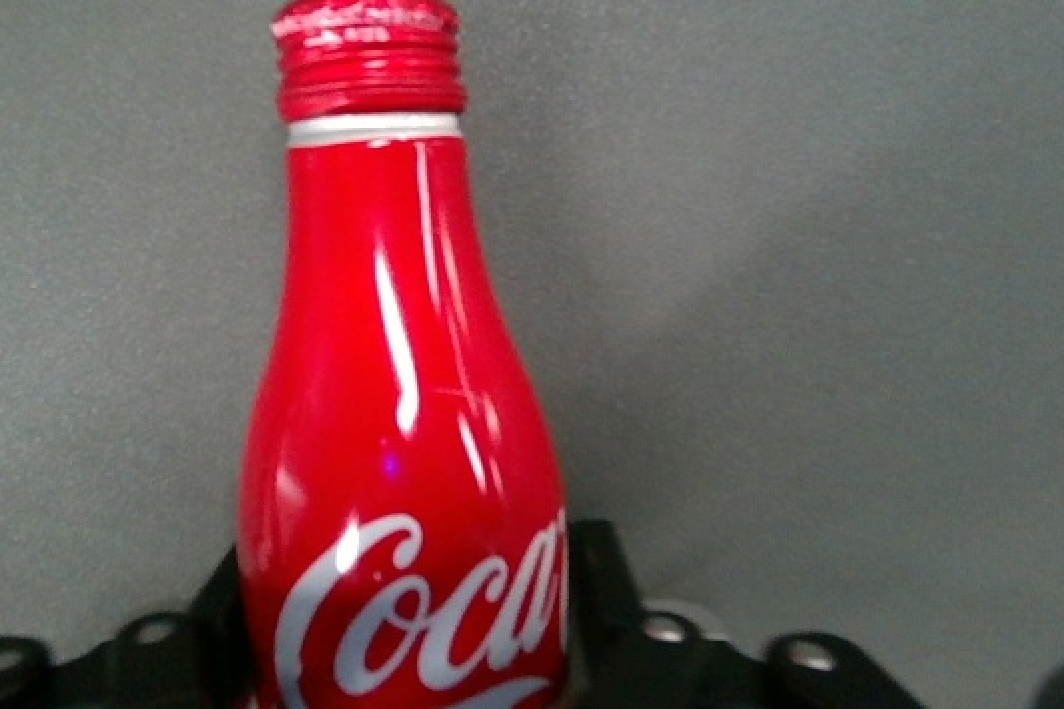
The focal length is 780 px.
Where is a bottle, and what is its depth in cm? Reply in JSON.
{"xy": [405, 533], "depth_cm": 10.7}
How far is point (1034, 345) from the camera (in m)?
0.15
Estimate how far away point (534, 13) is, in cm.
14.5
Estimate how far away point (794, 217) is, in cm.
15.1
